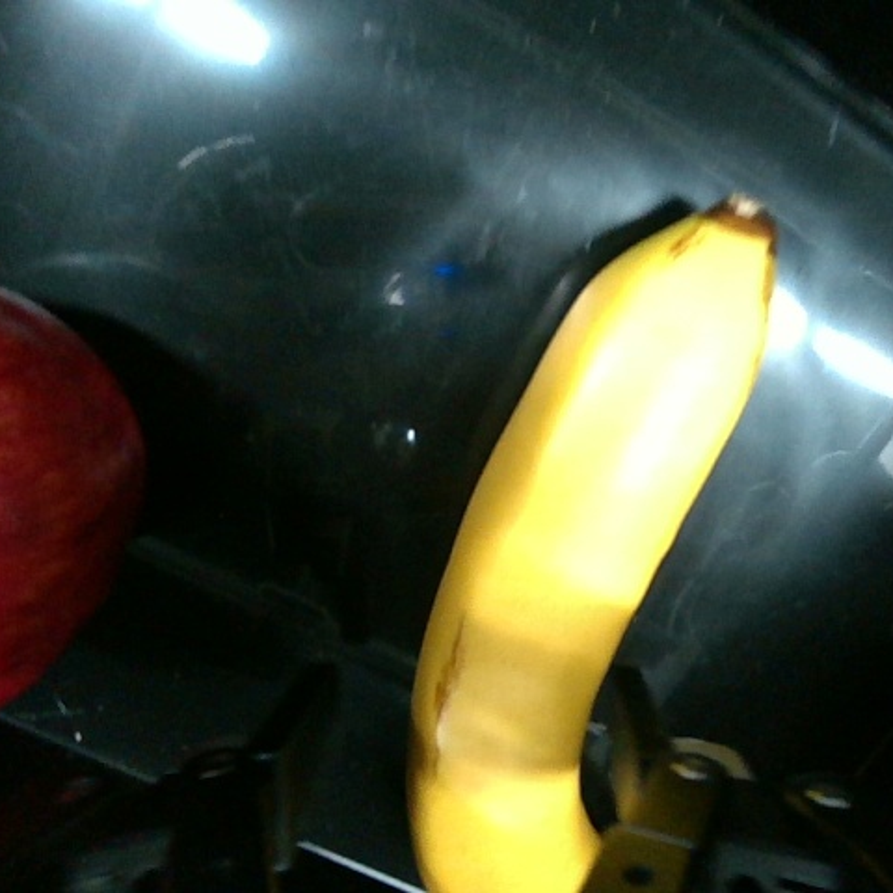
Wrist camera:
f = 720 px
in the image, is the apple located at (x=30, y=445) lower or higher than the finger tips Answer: In the image, the apple located at (x=30, y=445) appears higher than the finger tips.
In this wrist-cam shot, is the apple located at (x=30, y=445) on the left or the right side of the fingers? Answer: Left, that's it.
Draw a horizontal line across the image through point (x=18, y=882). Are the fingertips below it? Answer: No.
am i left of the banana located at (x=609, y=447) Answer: yes
